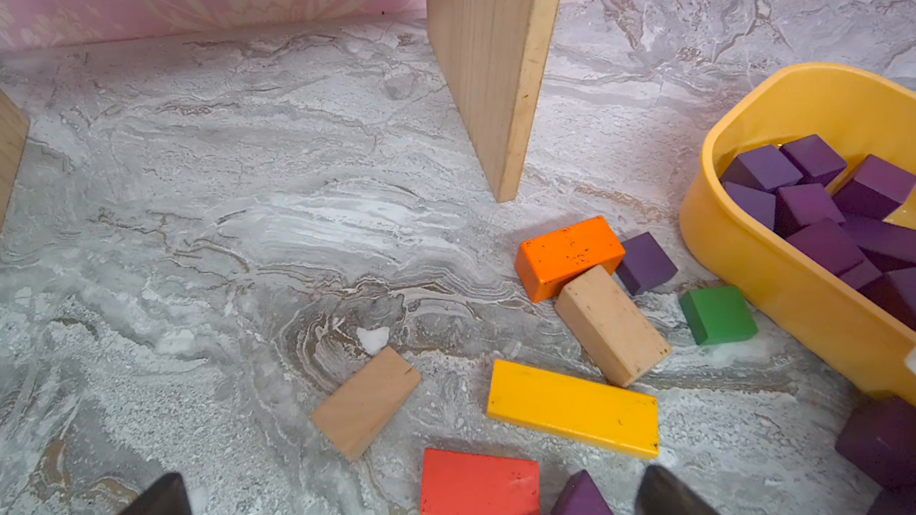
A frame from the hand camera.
In the frame, the green block at (715,308) relative to the yellow-orange storage bin at (860,107) is on the left.
In this shot, the vertical image direction of the yellow-orange storage bin at (860,107) with respect to the purple brick at (873,192) is up.
To reach the green block at (715,308), the orange block at (561,254) would have to move horizontally in the image, toward the right.
The side of the image the purple brick at (873,192) must move toward to reach the green block at (715,308) is the left.
The vertical direction in the picture that takes the yellow-orange storage bin at (860,107) to the orange block at (561,254) is down.
Vertical direction in the photo, the green block at (715,308) to the yellow-orange storage bin at (860,107): up.
